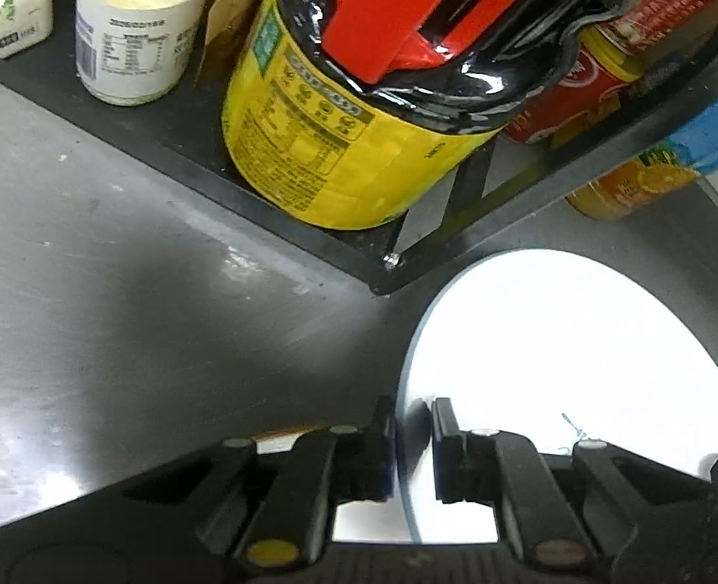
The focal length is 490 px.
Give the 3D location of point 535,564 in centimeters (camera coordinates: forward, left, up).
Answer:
(5.6, -2.3, -3.7)

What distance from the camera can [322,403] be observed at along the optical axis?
210 mm

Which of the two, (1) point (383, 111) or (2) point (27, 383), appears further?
(2) point (27, 383)

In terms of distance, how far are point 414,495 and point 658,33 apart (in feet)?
0.841

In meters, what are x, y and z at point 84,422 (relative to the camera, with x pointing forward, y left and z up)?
(0.166, 0.108, -0.050)

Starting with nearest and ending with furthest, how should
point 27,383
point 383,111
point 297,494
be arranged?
point 297,494 → point 383,111 → point 27,383

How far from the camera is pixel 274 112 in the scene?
0.152m

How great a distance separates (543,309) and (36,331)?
8.21 inches

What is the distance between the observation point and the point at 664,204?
0.366m

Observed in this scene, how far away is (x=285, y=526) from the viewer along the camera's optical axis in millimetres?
68

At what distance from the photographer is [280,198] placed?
0.187 m

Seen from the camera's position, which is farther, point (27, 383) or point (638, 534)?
point (27, 383)

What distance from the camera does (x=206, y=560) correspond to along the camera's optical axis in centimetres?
5.7

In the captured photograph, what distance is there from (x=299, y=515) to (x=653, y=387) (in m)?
0.206

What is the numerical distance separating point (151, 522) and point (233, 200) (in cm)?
15.3

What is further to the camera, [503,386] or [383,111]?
[503,386]

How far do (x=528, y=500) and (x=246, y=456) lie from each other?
5.4 cm

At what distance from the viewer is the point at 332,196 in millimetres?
175

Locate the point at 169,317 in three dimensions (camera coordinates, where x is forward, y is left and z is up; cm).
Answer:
(19.2, 7.8, -1.0)

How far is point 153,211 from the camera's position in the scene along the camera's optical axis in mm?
199

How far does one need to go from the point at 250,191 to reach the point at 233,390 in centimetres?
8.0

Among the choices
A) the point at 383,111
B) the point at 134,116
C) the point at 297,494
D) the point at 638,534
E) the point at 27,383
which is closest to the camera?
the point at 638,534

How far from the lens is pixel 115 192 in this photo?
0.193 meters
